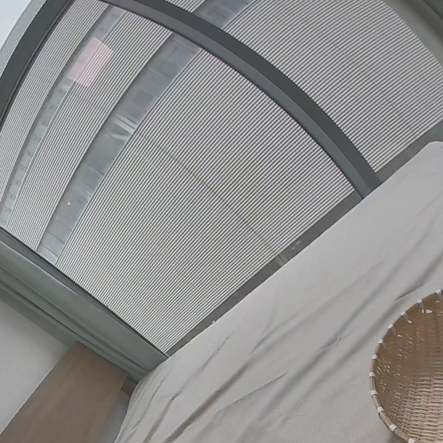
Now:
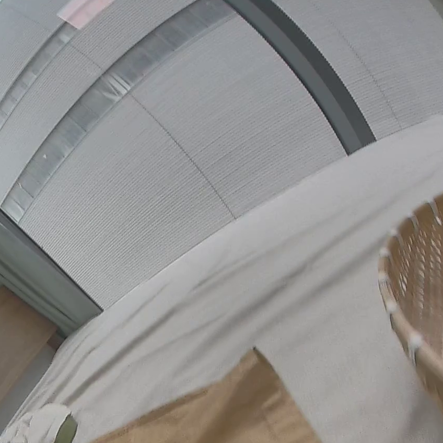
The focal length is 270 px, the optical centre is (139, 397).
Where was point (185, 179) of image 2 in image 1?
[226, 240]
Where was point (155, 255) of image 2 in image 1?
[209, 306]
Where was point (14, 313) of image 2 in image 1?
[91, 365]
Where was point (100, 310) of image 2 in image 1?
[163, 355]
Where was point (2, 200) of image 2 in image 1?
[68, 269]
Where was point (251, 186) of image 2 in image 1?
[282, 238]
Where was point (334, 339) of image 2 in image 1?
[356, 393]
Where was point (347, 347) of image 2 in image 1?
[362, 398]
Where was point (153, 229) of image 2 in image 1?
[204, 284]
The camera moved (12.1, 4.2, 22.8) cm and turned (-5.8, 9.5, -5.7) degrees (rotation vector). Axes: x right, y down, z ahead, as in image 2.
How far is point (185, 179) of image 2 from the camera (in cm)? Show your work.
Same point in image 1: (226, 240)
Lens distortion: too large to triangulate
Estimated depth ~ 88.7 cm
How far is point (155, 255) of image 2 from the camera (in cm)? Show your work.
Same point in image 1: (209, 306)
Lens distortion: too large to triangulate
Estimated depth ~ 113.6 cm
